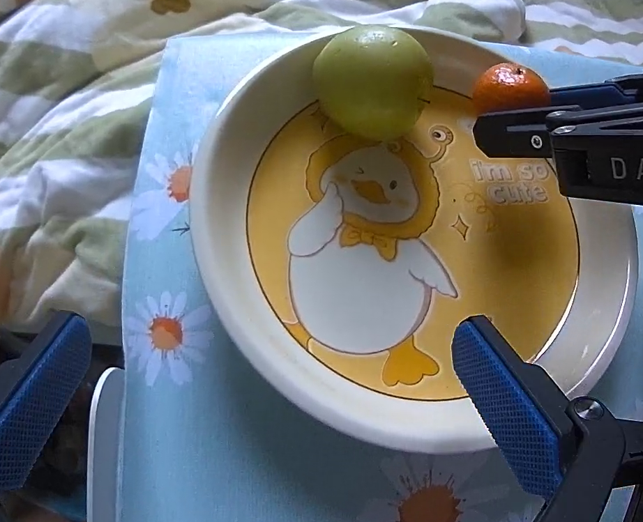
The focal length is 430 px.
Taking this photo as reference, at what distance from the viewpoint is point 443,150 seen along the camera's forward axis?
0.675ft

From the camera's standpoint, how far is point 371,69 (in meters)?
0.17

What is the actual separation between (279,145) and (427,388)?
12.6cm

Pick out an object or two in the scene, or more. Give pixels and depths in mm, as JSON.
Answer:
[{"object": "rumpled floral quilt", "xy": [12, 60], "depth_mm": 399}]

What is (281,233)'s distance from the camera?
181 mm

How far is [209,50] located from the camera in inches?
9.13

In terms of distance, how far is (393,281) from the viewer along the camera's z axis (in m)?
0.18

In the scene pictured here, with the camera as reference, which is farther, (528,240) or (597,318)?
(528,240)

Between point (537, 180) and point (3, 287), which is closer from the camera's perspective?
point (537, 180)

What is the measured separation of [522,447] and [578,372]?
0.08 meters

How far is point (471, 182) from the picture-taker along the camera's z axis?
7.86 inches

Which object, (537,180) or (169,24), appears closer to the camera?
(537,180)

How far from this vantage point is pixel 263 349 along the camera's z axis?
0.443 feet

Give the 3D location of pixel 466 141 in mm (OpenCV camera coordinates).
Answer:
(76, -59, 209)

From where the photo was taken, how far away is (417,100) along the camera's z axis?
17.7 centimetres

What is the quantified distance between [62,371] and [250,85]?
13.9 cm

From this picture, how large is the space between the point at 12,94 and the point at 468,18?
22.60 inches

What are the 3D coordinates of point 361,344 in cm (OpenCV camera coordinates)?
(1.6, 3.3, 16.7)
